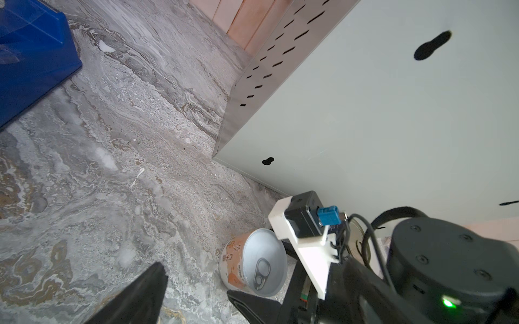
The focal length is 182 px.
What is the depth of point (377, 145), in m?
0.251
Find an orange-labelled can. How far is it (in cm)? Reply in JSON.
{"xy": [253, 263], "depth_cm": 22.5}
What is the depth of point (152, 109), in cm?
28.9
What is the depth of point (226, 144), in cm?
28.5
